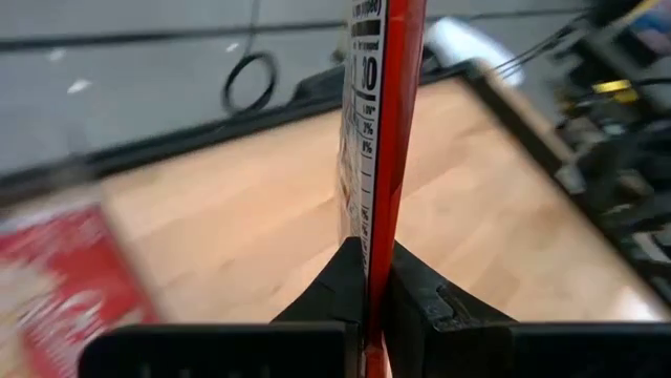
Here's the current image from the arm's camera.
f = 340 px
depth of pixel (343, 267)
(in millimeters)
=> 78
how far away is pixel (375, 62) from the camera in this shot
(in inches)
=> 3
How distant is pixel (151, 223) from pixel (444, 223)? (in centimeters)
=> 35
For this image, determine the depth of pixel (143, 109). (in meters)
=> 1.32
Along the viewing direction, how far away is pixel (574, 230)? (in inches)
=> 24
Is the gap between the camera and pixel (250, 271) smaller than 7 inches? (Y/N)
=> N
